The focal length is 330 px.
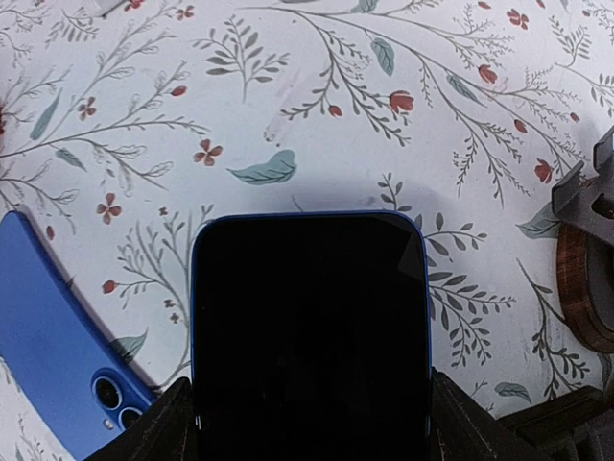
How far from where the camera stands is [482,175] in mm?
128

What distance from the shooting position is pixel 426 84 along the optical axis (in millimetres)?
135

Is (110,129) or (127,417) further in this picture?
(110,129)

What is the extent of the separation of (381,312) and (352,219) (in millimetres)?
29

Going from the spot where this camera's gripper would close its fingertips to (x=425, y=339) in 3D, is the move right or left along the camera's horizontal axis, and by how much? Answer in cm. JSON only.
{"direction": "right", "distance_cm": 3.4}

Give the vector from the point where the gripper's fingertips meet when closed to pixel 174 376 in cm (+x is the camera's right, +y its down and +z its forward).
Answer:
(-5.8, 1.0, 2.8)

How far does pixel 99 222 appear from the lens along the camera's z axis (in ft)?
0.433

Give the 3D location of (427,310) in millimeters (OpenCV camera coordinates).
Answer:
(36, 25, 93)

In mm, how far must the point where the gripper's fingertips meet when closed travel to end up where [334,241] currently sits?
49

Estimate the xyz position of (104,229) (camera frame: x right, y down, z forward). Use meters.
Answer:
(-0.095, 0.000, 0.131)

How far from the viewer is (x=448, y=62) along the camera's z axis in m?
0.136

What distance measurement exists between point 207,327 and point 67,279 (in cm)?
9.6

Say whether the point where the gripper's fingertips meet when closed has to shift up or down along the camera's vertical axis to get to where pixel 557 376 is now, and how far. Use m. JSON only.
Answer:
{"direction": "down", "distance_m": 0.019}

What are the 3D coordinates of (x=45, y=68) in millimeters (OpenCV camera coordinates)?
(-173, -105, 149)

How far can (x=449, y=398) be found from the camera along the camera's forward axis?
7.6 cm

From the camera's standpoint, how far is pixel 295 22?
0.142 metres

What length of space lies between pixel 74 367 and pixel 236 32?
182mm

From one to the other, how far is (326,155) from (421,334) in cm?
7.9

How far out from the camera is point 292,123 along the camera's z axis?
5.28 inches

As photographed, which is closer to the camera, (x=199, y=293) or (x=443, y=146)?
(x=199, y=293)

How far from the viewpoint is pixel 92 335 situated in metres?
0.119

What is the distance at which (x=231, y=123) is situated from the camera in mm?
135

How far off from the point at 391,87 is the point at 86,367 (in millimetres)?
189

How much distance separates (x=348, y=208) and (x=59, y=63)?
0.662ft

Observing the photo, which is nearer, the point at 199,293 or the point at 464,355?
the point at 199,293
